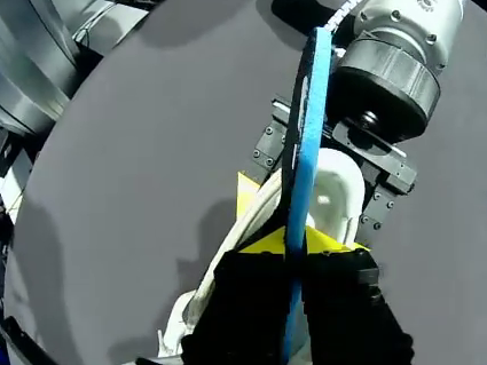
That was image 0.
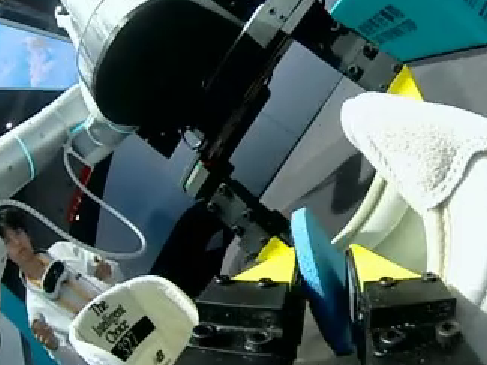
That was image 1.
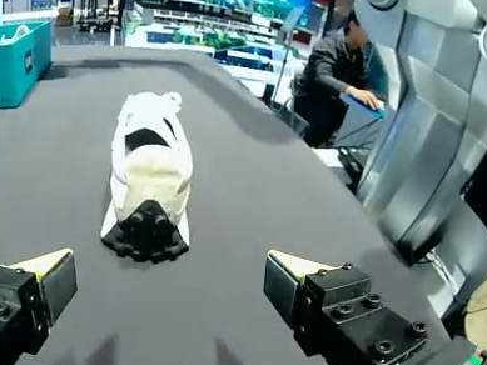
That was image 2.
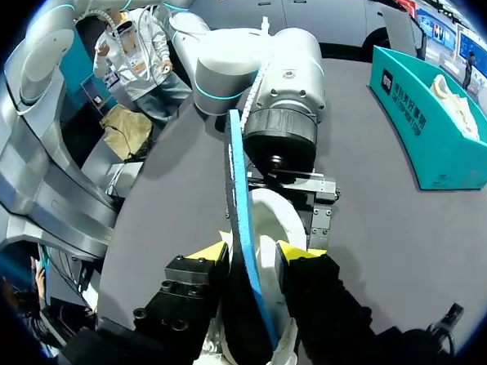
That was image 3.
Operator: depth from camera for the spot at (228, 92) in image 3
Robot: Around 0.261 metres.
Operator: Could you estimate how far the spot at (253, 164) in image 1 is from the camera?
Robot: 2.591 metres from the camera.
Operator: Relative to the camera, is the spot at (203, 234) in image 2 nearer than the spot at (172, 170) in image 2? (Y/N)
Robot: N
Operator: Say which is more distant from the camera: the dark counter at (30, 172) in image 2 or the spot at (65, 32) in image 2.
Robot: Probably the spot at (65, 32) in image 2.
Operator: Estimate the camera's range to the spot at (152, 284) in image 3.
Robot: 0.226 metres, roughly.
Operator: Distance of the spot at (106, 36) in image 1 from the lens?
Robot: It's 0.111 metres away.
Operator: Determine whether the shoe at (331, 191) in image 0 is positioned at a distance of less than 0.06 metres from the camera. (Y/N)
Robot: N
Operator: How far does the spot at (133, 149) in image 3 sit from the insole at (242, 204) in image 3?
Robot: Roughly 1.709 metres in a straight line.
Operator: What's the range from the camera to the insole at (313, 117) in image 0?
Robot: It's 0.082 metres away.
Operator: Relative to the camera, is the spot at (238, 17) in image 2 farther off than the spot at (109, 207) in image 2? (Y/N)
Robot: Y
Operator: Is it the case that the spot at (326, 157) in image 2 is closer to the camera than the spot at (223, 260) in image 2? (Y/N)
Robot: N
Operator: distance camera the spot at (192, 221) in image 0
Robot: About 0.240 metres.
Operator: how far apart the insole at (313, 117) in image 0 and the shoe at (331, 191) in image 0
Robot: It's about 0.054 metres.
